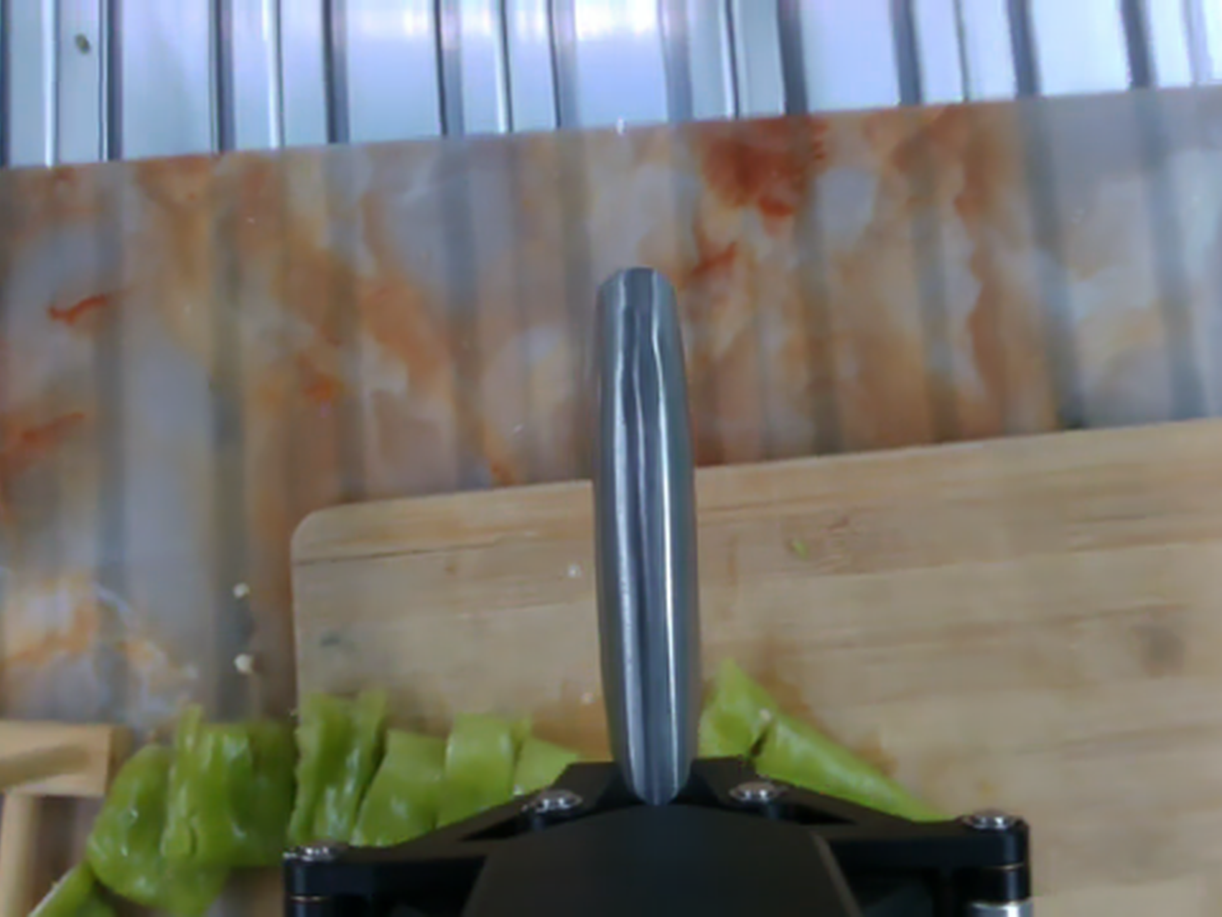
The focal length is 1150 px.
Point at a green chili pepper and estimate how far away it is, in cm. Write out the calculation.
Pixel: (342, 724)
Endpoints: (298, 765), (375, 771)
Size in pixels = √((375 - 298)² + (771 - 765)²) = 77 px
Real size ≈ 2.2 cm
Distance from the camera = focal length · real size / size in pixels = 1150 · 2.2 / 77 = 32.9 cm
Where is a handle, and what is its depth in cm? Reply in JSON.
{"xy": [642, 419], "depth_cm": 15.1}
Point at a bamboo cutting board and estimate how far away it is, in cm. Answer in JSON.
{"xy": [1060, 615], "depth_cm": 36.3}
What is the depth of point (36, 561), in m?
0.388
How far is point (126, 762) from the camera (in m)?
0.359
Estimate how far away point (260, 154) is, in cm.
40.6
